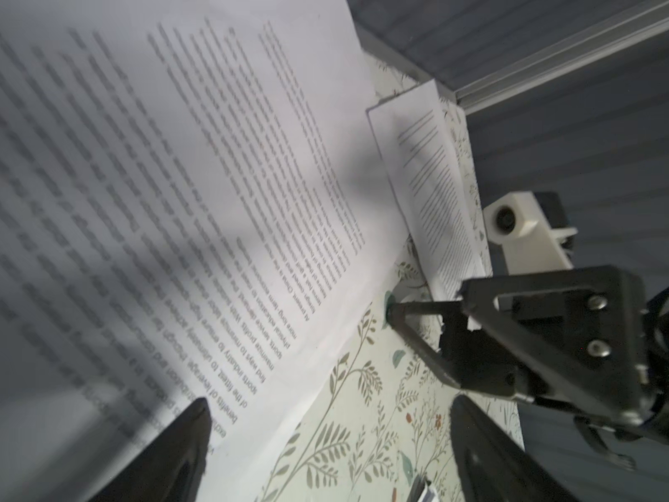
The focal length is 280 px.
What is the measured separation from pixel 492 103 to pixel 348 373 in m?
0.567

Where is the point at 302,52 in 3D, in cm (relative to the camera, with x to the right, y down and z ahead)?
(-2.1, -12.0, 18.1)

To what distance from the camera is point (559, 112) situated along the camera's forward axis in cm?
48.7

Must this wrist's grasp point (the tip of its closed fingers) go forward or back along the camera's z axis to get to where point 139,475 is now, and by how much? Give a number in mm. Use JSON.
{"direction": "back", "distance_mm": 32}

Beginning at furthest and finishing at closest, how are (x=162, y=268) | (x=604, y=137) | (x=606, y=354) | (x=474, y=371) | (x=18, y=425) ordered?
(x=604, y=137) > (x=474, y=371) > (x=606, y=354) > (x=162, y=268) > (x=18, y=425)

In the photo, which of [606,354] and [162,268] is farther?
[606,354]

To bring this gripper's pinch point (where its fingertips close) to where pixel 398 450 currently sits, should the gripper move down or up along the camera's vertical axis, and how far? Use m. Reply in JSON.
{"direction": "down", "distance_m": 0.091}

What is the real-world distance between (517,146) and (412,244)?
16.09 inches

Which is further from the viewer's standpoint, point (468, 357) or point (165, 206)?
point (468, 357)

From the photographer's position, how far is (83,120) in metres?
0.091

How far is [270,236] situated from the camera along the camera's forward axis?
146 mm

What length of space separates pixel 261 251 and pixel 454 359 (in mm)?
180

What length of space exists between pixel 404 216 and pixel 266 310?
17.3 centimetres

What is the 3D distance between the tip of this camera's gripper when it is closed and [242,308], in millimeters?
59

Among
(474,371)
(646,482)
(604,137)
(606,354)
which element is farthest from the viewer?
(646,482)

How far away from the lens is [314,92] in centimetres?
18.6

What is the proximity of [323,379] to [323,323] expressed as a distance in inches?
1.16

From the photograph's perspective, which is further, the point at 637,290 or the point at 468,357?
the point at 468,357

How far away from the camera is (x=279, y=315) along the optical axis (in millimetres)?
144

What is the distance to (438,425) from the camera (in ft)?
0.900

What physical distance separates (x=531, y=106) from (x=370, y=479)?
597 millimetres

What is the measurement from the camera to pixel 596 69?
1.478 feet

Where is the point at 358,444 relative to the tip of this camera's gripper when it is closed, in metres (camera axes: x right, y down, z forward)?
(0.017, 0.065, 0.087)

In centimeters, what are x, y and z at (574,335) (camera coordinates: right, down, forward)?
(11.9, 3.9, 14.1)

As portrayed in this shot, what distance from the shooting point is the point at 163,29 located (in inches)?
4.52

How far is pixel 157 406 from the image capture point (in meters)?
0.099

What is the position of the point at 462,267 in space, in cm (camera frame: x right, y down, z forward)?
(17.7, 2.1, 39.3)
